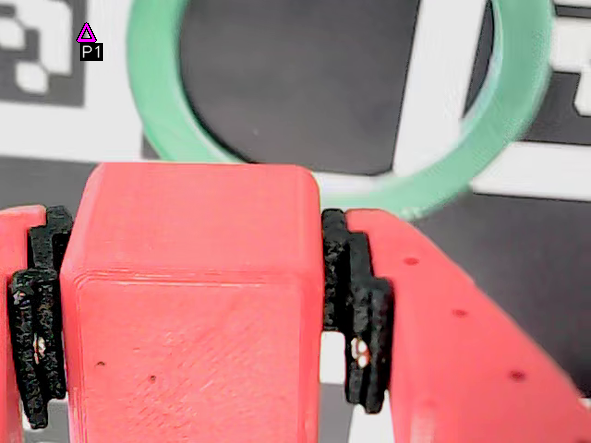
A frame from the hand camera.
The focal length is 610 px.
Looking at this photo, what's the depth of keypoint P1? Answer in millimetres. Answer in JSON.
{"result_mm": 149}
